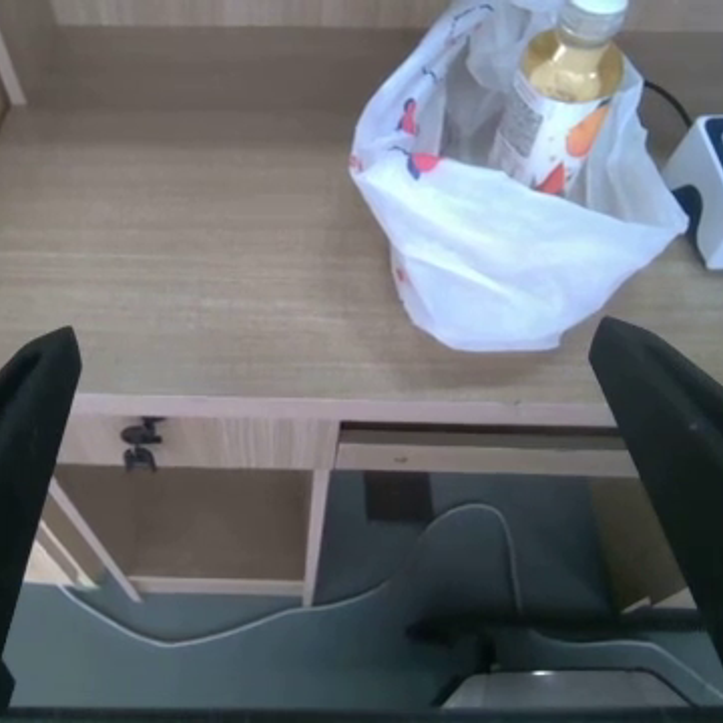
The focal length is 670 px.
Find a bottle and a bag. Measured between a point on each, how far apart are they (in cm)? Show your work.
Bottle: pixel (567, 79), depth ≈ 44.4 cm
Bag: pixel (515, 258), depth ≈ 42.5 cm
Gap in the image plane ≈ 13.0 cm
Depth gap = 44.4 − 42.5 = 1.9 cm
Straight-line distance = √(gap in the image plane² + depth gap²) = √(13.0² + 1.9²) = 13.1 cm
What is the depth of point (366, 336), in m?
0.493
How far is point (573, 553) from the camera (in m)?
1.125
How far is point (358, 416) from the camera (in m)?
0.476
